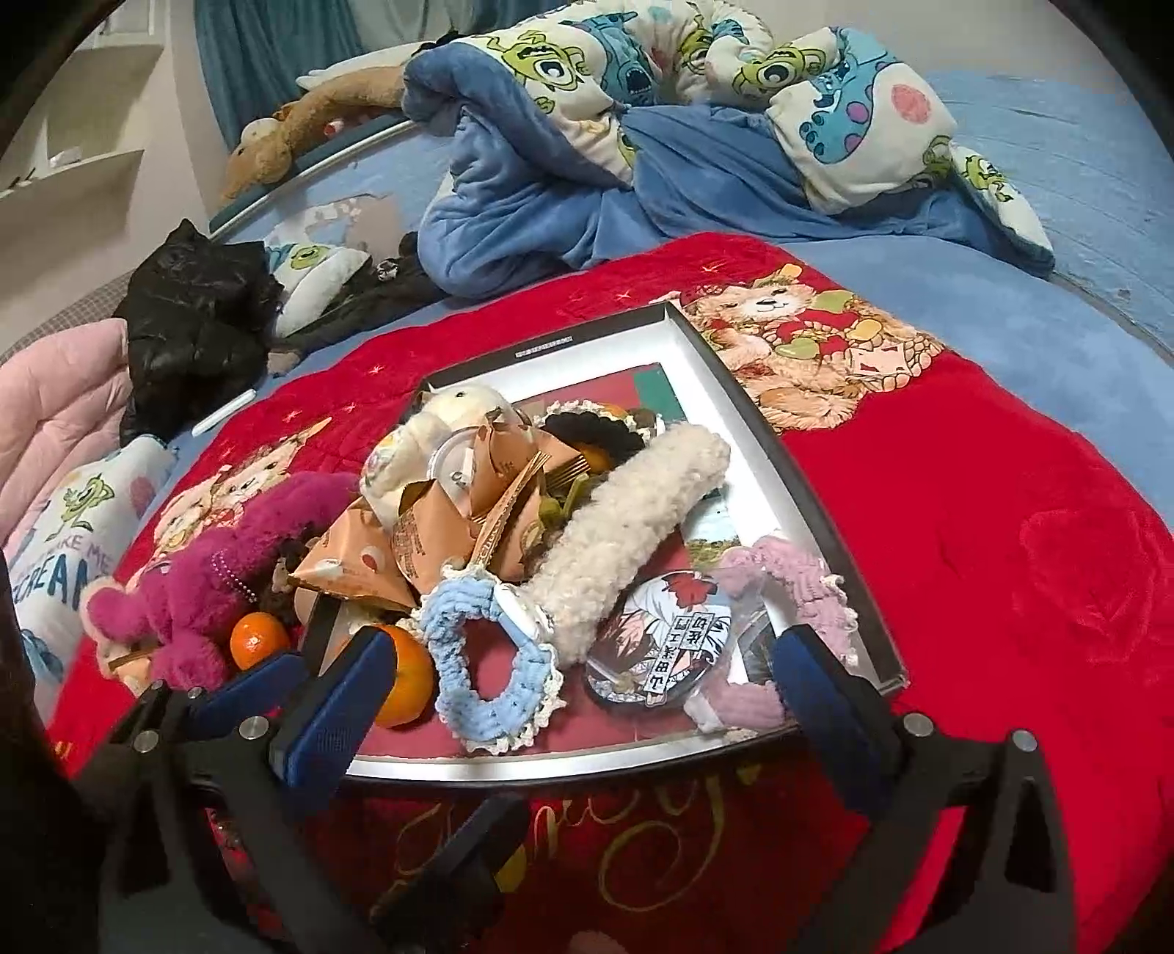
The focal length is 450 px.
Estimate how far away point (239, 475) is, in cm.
41.9
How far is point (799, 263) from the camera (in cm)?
43.4
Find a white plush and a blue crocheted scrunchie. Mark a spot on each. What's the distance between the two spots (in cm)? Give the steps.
White plush: pixel (613, 534), depth ≈ 15.6 cm
Blue crocheted scrunchie: pixel (503, 723), depth ≈ 13.6 cm
Offset in the image plane ≈ 7.3 cm
Depth offset = 15.6 - 13.6 = 2.0 cm
Straight-line distance = √(offset in the image plane² + depth offset²) = √(7.3² + 2.0²) = 7.6 cm
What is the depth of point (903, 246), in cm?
48.9
